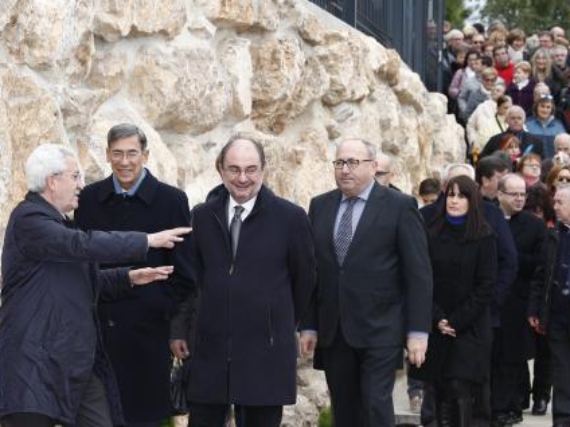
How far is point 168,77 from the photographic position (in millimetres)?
8951

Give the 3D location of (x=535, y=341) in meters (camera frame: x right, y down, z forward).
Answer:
(1.88, 0.96, 12.28)

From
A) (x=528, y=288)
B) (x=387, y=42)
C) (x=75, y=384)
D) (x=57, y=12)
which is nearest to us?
(x=75, y=384)

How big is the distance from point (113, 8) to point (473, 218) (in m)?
2.42

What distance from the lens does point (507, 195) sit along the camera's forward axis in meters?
11.6

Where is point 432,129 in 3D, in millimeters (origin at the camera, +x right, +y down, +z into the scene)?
(1380, -788, 15364)

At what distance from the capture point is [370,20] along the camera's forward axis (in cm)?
1441

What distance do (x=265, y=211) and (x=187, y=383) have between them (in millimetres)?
858

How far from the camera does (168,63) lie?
29.4ft

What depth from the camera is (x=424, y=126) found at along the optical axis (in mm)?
14695

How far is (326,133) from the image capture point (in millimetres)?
11444

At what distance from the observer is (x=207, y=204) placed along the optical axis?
7562 millimetres

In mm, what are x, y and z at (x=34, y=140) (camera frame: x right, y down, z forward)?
(-1170, -342, 7698)

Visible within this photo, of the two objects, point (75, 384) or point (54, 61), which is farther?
point (54, 61)

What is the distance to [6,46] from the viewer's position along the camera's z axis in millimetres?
7553

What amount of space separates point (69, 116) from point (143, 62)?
887 mm

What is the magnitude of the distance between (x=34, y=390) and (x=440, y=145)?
9.62 m

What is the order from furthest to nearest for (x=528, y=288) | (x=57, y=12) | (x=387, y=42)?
(x=387, y=42) > (x=528, y=288) > (x=57, y=12)

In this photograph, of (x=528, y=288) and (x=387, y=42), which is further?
(x=387, y=42)

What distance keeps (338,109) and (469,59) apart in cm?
765

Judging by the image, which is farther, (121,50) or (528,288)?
(528,288)

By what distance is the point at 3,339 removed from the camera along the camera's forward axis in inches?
257

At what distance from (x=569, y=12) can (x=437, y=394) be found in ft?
108
